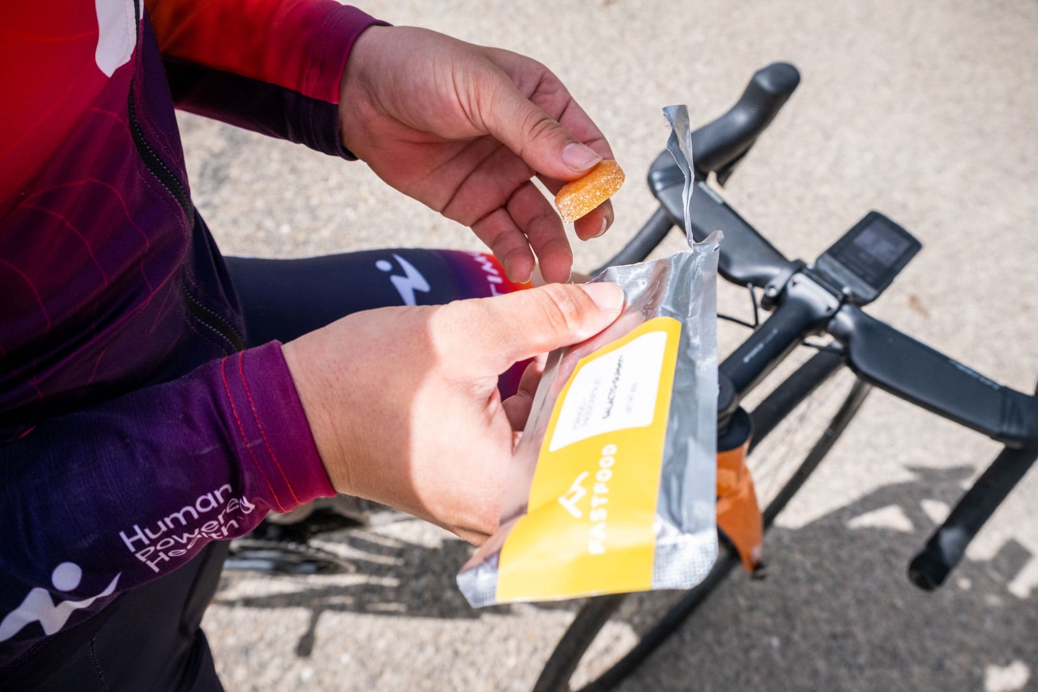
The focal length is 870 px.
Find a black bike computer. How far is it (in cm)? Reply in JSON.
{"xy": [868, 258], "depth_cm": 58.1}
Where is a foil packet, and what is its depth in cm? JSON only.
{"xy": [620, 442], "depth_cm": 35.0}
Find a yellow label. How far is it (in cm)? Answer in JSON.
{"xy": [597, 475], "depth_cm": 34.4}
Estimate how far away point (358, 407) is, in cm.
39.7
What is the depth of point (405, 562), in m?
0.869
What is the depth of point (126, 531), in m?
0.372
